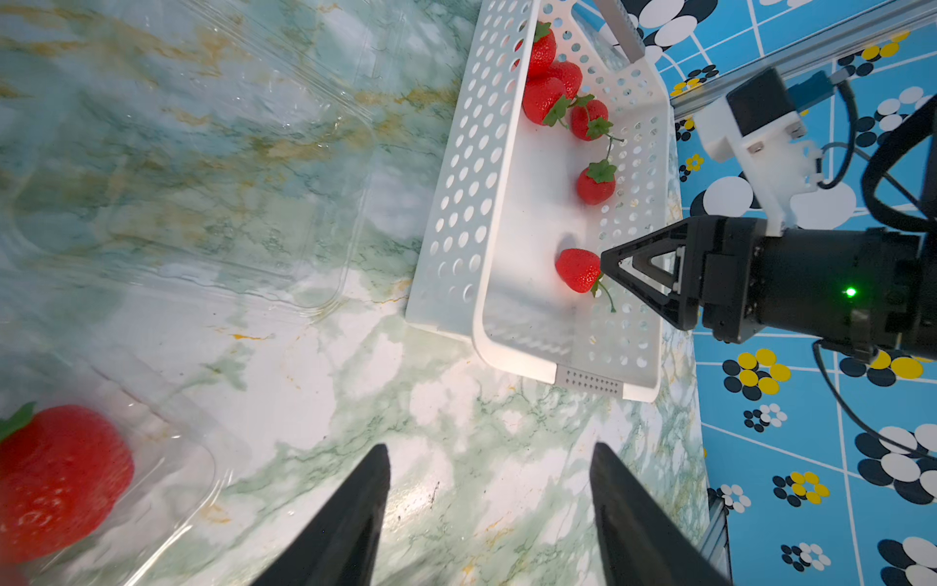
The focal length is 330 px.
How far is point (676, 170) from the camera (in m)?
0.623
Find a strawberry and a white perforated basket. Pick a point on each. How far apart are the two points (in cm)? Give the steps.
Strawberry: at (597, 177), depth ≈ 32.9 cm
White perforated basket: at (541, 224), depth ≈ 31.4 cm
Difference across the image ≈ 7.4 cm
Depth difference = 32.9 − 31.4 = 1.5 cm
Distance = √(difference across the image² + depth difference²) = √(7.4² + 1.5²) = 7.6 cm
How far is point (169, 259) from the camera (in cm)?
14.0
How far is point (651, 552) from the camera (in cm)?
6.2
